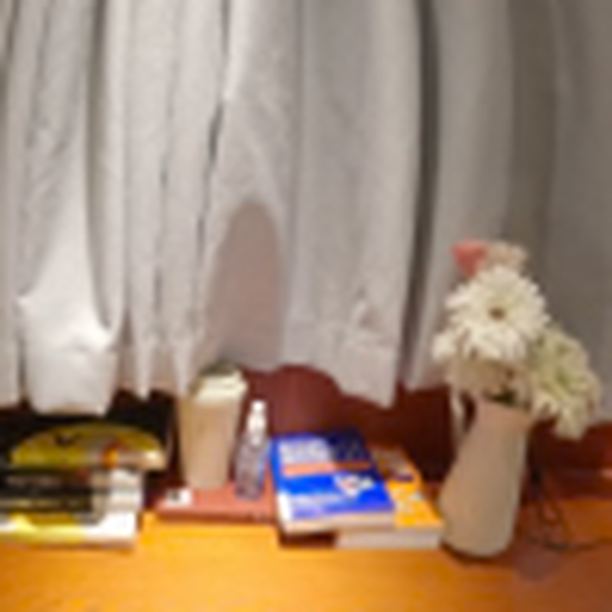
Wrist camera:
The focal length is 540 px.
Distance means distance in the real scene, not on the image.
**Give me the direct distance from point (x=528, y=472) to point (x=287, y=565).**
That's roughly 52.8 cm.

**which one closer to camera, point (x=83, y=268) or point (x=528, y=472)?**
It looks like point (x=83, y=268) is nearer.

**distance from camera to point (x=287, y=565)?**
Around 60.4 cm.

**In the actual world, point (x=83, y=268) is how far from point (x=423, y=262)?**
I get 41.4 cm.

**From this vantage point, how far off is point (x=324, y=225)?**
The camera is 73.6 cm from point (x=324, y=225).

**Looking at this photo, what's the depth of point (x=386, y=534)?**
The camera is 65.3 cm from point (x=386, y=534).

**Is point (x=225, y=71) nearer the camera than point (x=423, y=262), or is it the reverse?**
Point (x=225, y=71) sits closer.

